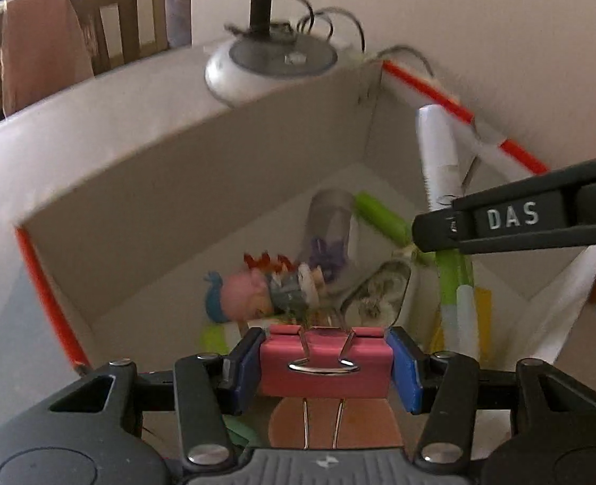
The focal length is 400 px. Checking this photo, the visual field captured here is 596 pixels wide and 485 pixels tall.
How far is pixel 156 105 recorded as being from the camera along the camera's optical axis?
15.19 inches

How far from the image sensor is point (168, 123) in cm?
36.8

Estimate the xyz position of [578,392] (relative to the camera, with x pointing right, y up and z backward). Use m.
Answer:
(0.063, -0.035, -0.069)

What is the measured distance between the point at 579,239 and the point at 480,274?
229 millimetres

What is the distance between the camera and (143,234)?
8.87 inches

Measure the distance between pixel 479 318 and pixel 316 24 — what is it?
1.502ft

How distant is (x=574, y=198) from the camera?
7.5 cm

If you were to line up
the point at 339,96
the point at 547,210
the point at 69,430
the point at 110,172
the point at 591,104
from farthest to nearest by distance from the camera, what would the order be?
the point at 591,104, the point at 339,96, the point at 110,172, the point at 547,210, the point at 69,430

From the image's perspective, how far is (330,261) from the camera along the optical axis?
0.241 m

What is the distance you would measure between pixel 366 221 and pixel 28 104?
2.610ft

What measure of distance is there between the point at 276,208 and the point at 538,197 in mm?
237

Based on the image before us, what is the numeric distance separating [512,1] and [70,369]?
55.6cm

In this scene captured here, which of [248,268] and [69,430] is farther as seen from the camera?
[248,268]

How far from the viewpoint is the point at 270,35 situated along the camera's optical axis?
1.384 ft

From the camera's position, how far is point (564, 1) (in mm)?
306

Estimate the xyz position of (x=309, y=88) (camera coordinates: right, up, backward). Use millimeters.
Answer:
(7, 100, -245)

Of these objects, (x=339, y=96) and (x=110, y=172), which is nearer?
(x=110, y=172)

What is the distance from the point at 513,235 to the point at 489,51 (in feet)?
1.448

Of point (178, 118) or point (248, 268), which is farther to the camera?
point (178, 118)

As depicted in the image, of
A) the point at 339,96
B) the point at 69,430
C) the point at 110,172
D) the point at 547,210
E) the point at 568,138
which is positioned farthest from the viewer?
the point at 568,138

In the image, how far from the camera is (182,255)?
0.266 meters

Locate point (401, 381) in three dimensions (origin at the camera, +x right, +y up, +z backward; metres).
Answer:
(0.030, -0.041, -0.111)

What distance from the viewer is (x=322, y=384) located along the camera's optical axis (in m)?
0.122
